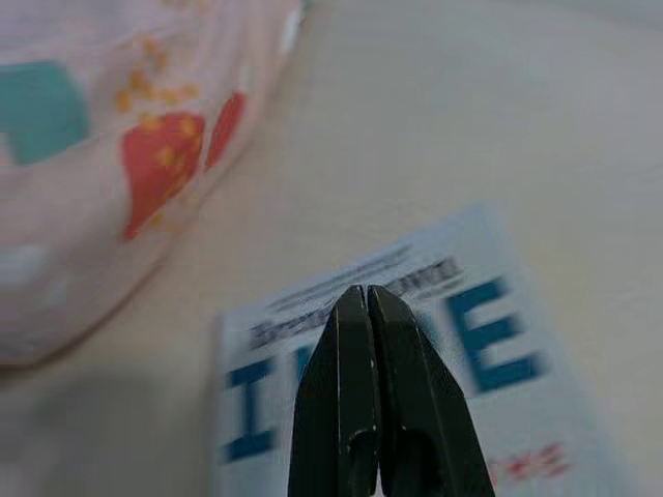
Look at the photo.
**Question:** Say the depth of point (195, 53).
**Answer:** 8.5 inches.

**Question:** camera distance: point (344, 280) less than point (238, 436)?
**Answer:** No.

**Question:** depth from camera for point (398, 264)
**Answer:** 8.3 inches.

